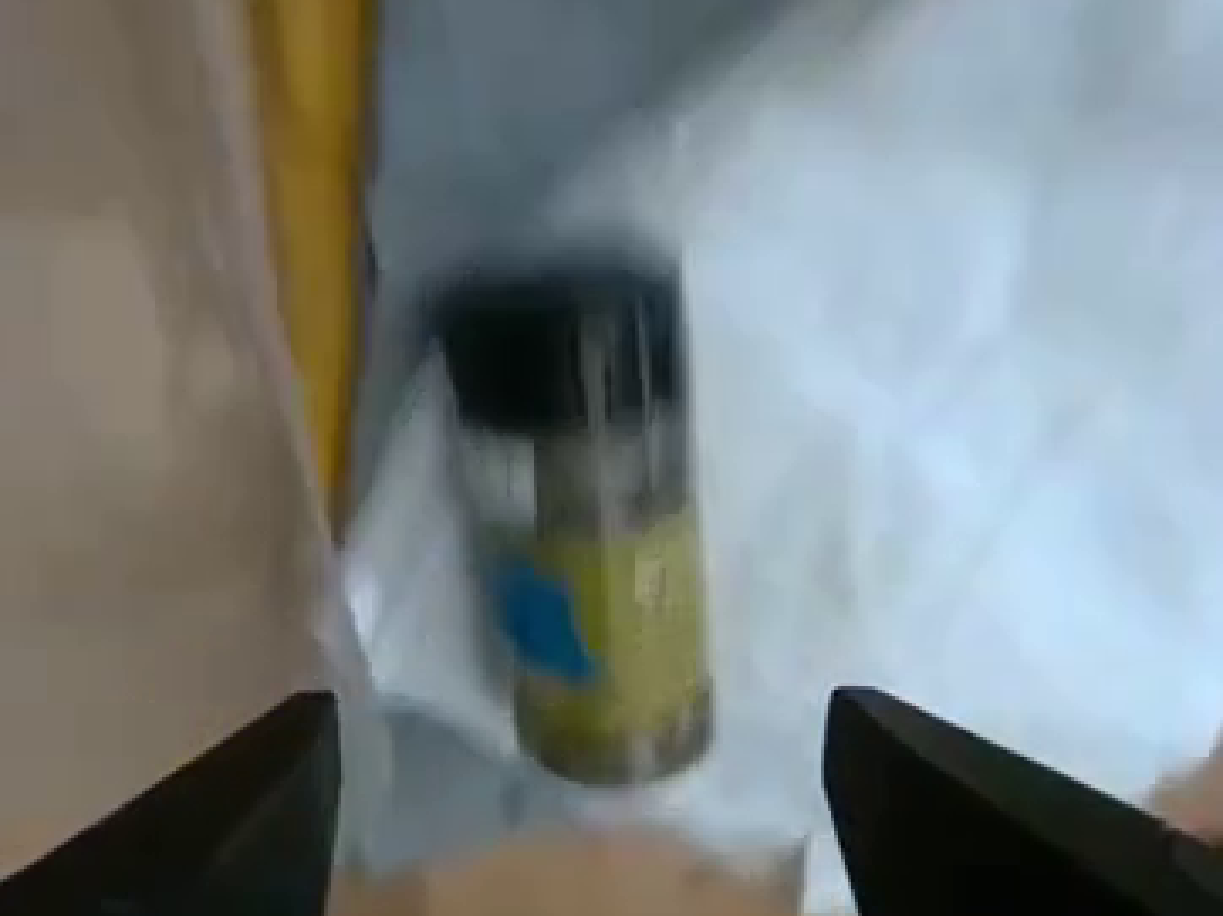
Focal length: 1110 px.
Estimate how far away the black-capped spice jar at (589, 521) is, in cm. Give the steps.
True span ~ 4.5 cm
Endpoints: (471, 535), (699, 510)
Apparent span = sqrt((699 - 471)**2 + (535 - 510)**2) = 229 px
Depth = focal length * true span / apparent span = 1110 * 4.5 / 229 = 21.8 cm
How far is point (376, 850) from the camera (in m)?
0.281
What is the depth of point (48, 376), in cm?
22.0
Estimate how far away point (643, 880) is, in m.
0.325
